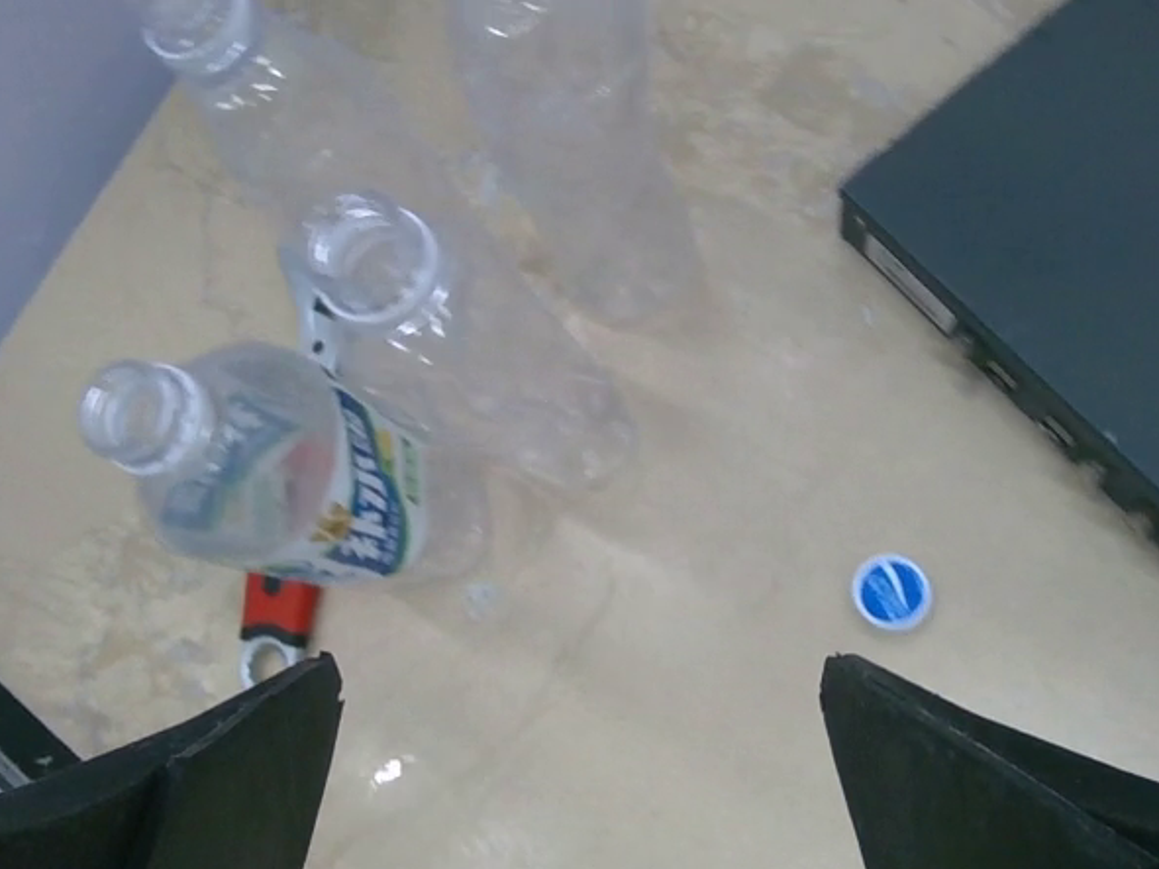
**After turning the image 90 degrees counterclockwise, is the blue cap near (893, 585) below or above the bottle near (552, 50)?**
Above.

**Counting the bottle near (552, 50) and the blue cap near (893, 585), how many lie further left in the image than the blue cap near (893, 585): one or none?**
One.

